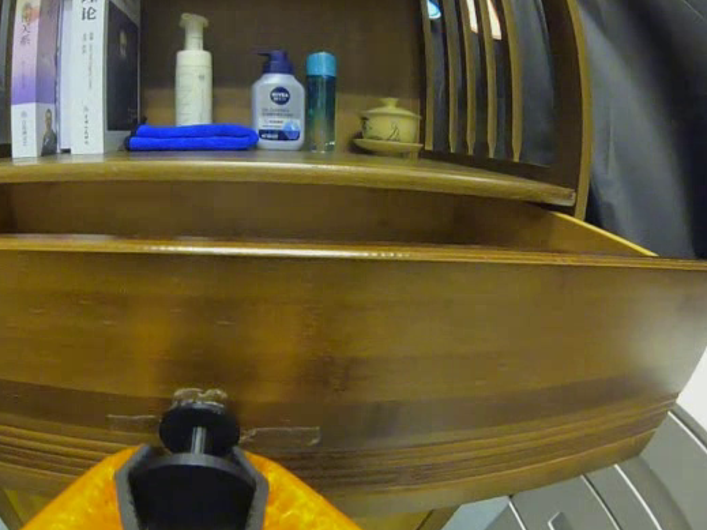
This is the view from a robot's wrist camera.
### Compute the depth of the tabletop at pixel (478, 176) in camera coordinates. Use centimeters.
Maybe 32.1 centimeters.

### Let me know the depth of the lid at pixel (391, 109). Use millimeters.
About 515 millimeters.

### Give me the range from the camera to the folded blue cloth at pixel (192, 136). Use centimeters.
Around 41.0 centimeters.

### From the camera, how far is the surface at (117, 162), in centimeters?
25.0 centimeters.

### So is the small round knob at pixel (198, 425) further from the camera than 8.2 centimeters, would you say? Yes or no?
Yes.

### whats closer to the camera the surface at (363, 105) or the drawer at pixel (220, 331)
It looks like the drawer at pixel (220, 331) is nearer.

